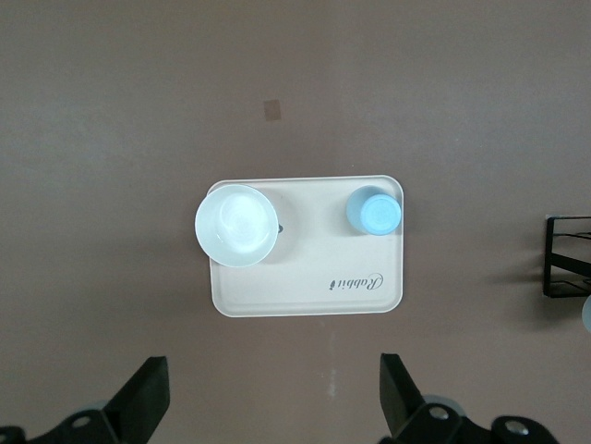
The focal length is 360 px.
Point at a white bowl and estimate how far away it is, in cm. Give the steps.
Location: (236, 224)
Edge pixels: (206, 196), (266, 255)
Size in the image = sqrt((266 - 206)^2 + (255 - 196)^2) = 84 px
Actual size ≈ 12.1 cm
Distance from the camera = focal length * actual size / size in the image = 360 * 12.1 / 84 = 51.9 cm
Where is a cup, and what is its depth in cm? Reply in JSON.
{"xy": [374, 213], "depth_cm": 47.8}
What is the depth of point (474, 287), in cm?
58.1
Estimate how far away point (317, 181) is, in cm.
55.8
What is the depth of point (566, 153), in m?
0.55
